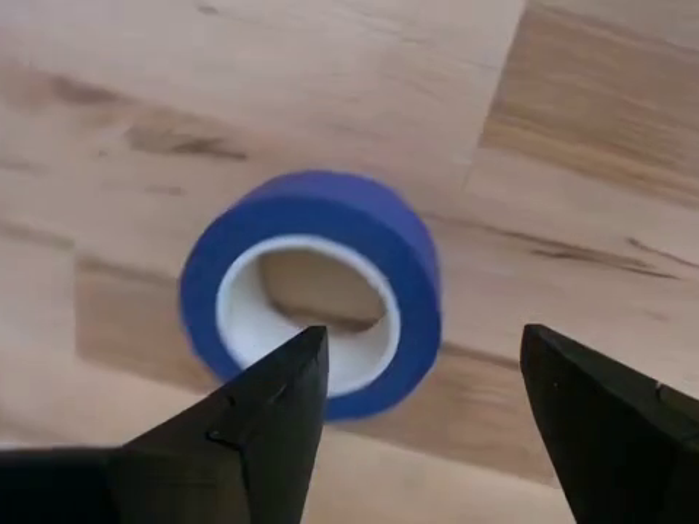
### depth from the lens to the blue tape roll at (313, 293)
141 mm

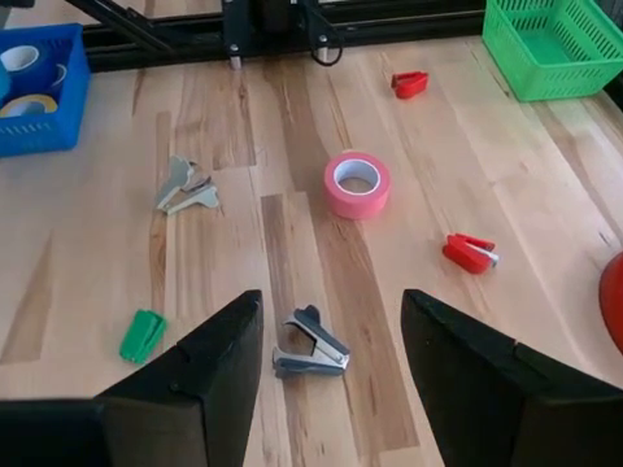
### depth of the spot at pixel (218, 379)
65 mm

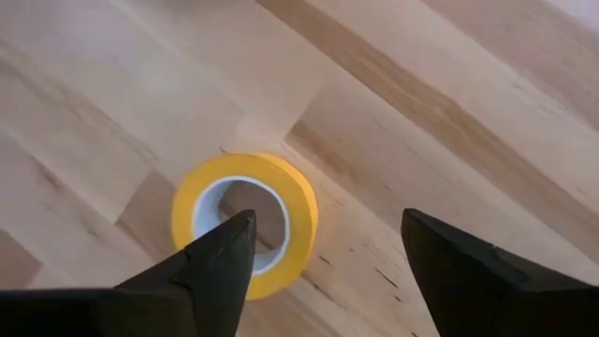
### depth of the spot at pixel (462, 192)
138 mm

